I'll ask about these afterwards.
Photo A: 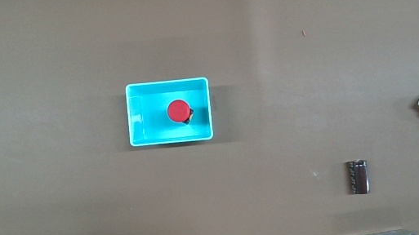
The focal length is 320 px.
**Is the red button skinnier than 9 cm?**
Yep

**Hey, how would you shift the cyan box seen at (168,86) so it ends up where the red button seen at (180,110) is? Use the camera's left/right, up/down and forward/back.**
2.5 cm to the right, 4.7 cm down, 3.9 cm back

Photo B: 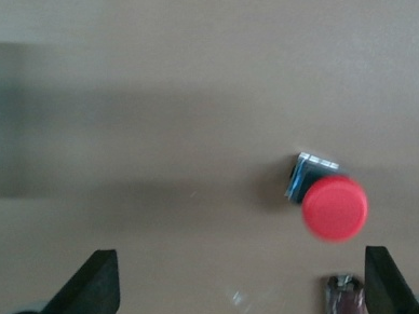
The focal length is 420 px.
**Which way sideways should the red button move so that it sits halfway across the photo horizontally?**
Left

